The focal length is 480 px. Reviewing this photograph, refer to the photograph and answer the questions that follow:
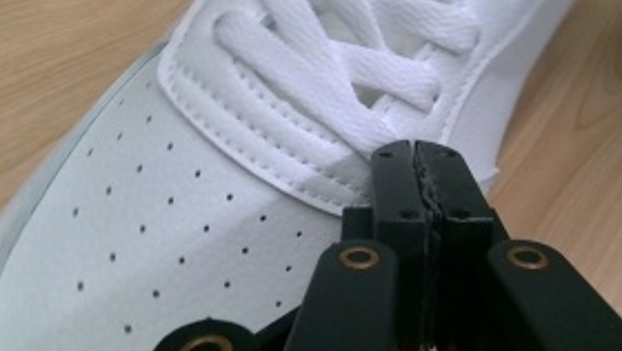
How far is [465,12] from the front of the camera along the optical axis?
117 mm

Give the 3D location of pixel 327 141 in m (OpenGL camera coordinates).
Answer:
(0.004, 0.008, -0.119)

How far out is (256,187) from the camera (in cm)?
12.2

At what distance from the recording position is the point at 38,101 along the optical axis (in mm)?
166

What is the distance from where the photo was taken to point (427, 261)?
8.0cm

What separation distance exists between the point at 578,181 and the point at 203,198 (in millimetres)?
155

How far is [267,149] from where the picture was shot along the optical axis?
0.121 meters

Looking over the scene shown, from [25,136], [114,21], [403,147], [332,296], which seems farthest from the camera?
[114,21]

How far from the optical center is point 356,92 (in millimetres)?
125

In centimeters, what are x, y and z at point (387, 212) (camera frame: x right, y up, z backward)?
(1.3, -0.6, -8.2)

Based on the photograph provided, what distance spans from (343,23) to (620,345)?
97 millimetres

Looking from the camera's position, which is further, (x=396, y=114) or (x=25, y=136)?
(x=25, y=136)

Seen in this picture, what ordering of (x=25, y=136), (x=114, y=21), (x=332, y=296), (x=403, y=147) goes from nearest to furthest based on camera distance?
(x=332, y=296)
(x=403, y=147)
(x=25, y=136)
(x=114, y=21)

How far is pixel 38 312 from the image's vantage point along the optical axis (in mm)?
117

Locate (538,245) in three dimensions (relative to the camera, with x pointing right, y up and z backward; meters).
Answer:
(0.036, -0.011, -0.072)

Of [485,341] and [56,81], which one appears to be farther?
[56,81]

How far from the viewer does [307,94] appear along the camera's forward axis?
0.381ft

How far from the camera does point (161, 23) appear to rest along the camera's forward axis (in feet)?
0.613

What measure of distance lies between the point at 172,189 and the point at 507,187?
127mm

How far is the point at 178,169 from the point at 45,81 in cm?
7.5

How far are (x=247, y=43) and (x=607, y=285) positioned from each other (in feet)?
0.523

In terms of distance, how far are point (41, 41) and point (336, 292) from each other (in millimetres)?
157

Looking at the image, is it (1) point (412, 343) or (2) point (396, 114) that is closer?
(1) point (412, 343)
